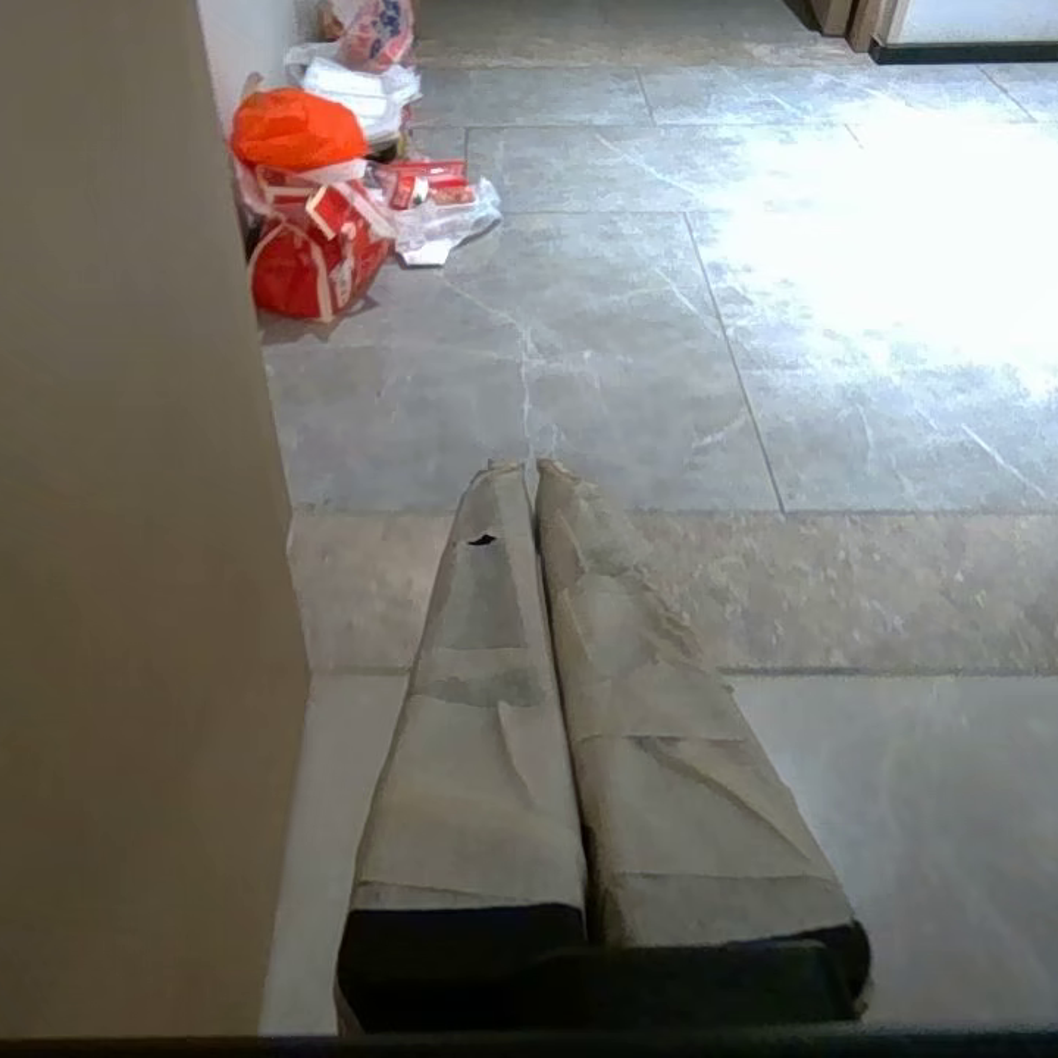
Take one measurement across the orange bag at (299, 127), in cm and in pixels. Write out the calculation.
Actual size ~ 12.0 cm
Endpoints: (299, 90), (299, 171)
Size in the image = 171 - 90 = 81 px
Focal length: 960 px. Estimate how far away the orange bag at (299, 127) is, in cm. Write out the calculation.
Distance from the camera = focal length * actual size / size in the image = 960 * 12.0 / 81 = 142.2 cm
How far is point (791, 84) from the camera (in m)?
2.210
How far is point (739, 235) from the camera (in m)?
1.692
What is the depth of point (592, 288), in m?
1.571
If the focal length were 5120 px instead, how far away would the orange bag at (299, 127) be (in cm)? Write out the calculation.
Distance from the camera = focal length * actual size / size in the image = 5120 * 12.0 / 81 = 758.5 cm
